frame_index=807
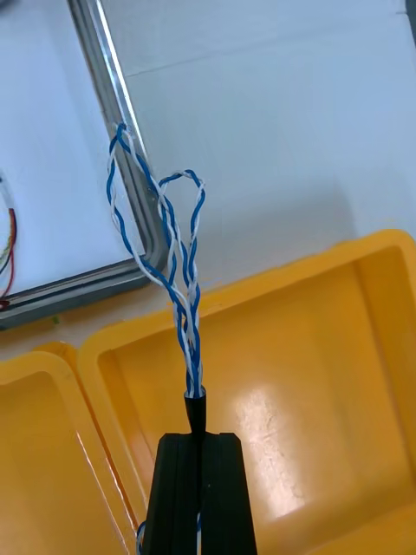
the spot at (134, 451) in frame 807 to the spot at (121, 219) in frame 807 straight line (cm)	20
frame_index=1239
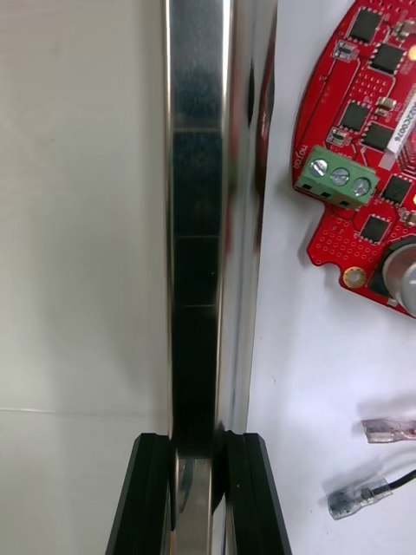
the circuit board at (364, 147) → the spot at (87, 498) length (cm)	15
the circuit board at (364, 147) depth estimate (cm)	8
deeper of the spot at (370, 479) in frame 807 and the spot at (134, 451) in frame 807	spot at (370, 479) in frame 807
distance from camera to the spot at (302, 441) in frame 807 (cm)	36
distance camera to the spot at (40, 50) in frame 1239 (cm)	8
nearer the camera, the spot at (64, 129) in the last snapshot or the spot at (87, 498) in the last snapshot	spot at (64, 129) in the last snapshot
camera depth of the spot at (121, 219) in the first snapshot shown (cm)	31
